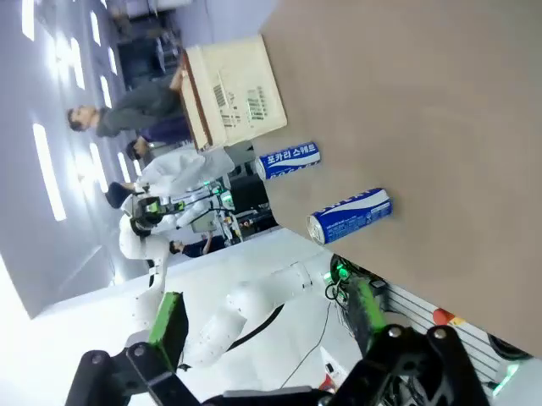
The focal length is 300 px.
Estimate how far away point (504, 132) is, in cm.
23.5
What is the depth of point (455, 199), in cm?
33.3
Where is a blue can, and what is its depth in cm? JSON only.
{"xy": [347, 216], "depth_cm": 44.6}
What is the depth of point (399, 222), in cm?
45.8
